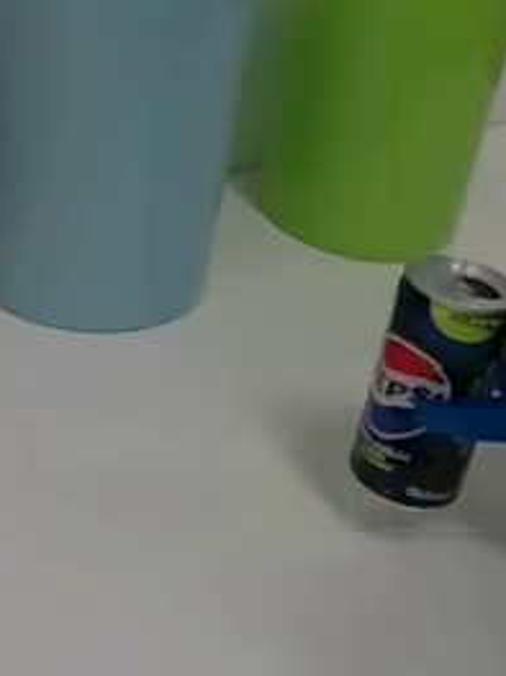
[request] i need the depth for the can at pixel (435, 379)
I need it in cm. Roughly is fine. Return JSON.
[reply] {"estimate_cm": 40}
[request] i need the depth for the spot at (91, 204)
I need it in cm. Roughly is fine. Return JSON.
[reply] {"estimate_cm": 50}
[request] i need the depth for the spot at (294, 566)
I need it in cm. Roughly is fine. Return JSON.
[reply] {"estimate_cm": 43}
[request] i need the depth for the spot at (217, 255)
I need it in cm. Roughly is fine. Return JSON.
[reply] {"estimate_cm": 65}
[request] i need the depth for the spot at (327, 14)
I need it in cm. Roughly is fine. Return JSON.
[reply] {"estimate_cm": 62}
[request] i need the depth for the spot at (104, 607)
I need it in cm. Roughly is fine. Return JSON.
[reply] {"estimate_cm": 39}
